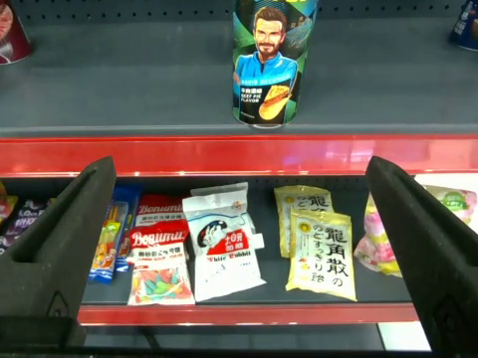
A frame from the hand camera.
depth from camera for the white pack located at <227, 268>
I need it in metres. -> about 0.658 metres
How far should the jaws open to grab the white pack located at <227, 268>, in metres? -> about 0.115 metres
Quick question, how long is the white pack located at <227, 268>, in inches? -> about 8.2 inches
